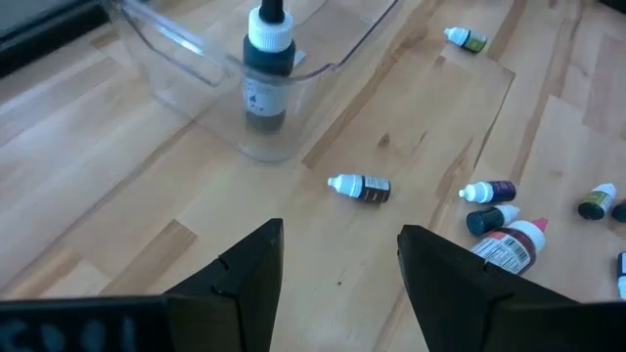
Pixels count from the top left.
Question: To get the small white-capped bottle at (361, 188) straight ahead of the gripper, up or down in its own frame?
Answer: down

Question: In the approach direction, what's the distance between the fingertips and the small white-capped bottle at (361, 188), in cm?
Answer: 13.3 centimeters

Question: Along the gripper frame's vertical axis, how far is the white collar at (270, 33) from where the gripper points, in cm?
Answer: up: 7.3 centimeters

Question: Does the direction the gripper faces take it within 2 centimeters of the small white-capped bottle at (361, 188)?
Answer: no

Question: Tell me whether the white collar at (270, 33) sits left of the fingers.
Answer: yes

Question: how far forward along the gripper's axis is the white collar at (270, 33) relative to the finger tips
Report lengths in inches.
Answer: 4.4 inches

